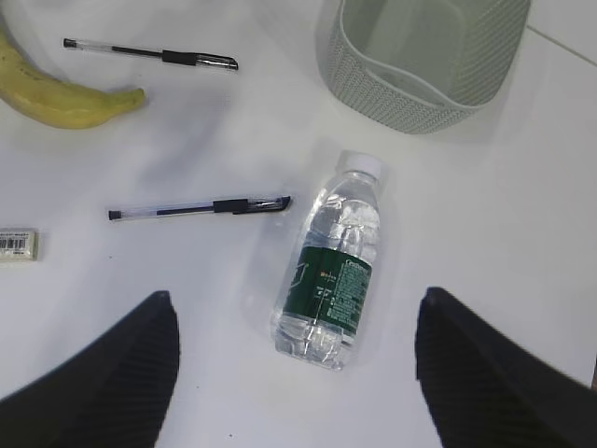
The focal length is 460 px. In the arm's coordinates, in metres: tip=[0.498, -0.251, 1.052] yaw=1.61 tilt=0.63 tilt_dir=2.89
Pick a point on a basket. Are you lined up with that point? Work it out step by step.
Basket: at (417, 64)
Spot straight below the gripper: (223, 291)
Error right in the image ≈ 0.198 m
Error up in the image ≈ 0.232 m
Image right, in the arm's axes = (cos(yaw), sin(yaw)) = (cos(1.61), sin(1.61)) = (-0.039, 0.999)
Image up, in the arm's axes = (-sin(yaw), cos(yaw)) = (-0.999, -0.039)
Move = error right × image right + error up × image up = 0.198 × (-0.039, 0.999) + 0.232 × (-0.999, -0.039) = (-0.239, 0.189) m
Target = tip + move = (0.498, -0.251) + (-0.239, 0.189) = (0.259, -0.062) m
Distance to move = √((-0.239)² + 0.189²) = 0.305 m
Lined up (within 0.02 m)? 0.305 ≥ 0.02, so no
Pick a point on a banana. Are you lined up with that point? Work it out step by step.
Banana: at (57, 103)
Spot straight below the gripper: (223, 291)
Error right in the image ≈ -0.132 m
Error up in the image ≈ 0.146 m
Image right, in the arm's axes = (cos(yaw), sin(yaw)) = (cos(1.61), sin(1.61)) = (-0.039, 0.999)
Image up, in the arm's axes = (-sin(yaw), cos(yaw)) = (-0.999, -0.039)
Move = error right × image right + error up × image up = -0.132 × (-0.039, 0.999) + 0.146 × (-0.999, -0.039) = (-0.141, -0.138) m
Target = tip + move = (0.498, -0.251) + (-0.141, -0.138) = (0.357, -0.389) m
Distance to move = √((-0.141)² + (-0.138)²) = 0.197 m
Lined up (within 0.02 m)? 0.197 ≥ 0.02, so no
